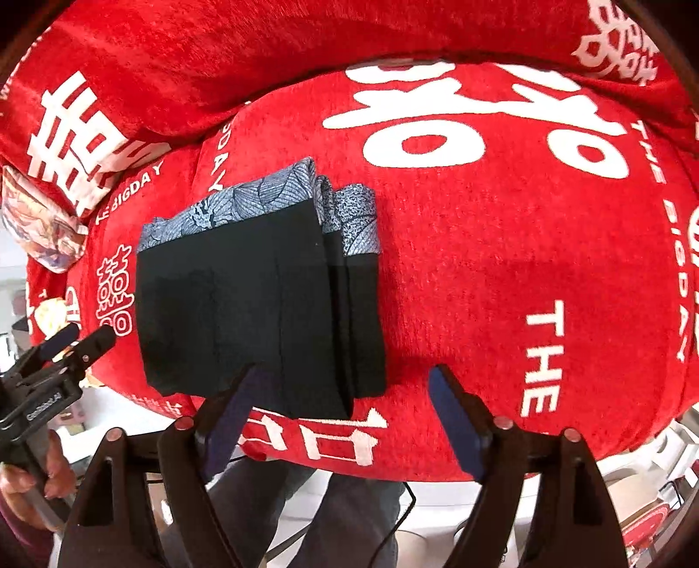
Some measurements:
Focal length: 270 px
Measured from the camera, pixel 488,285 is 20.6 centimetres away.
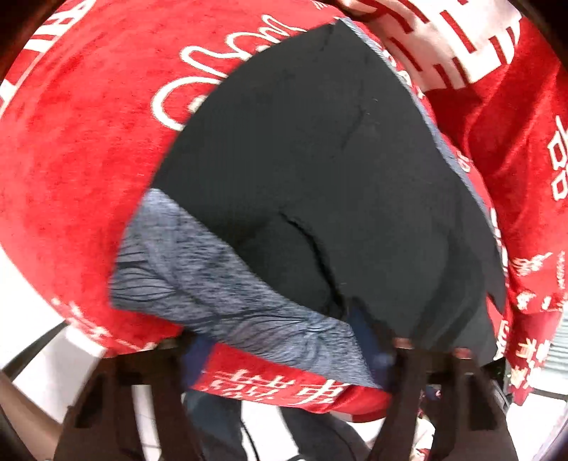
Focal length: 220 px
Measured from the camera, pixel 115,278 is 7.2 centimetres away.
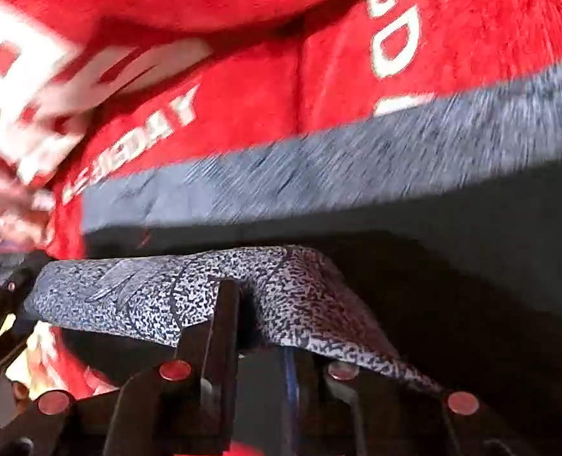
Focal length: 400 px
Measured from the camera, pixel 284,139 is 21.2 centimetres away.
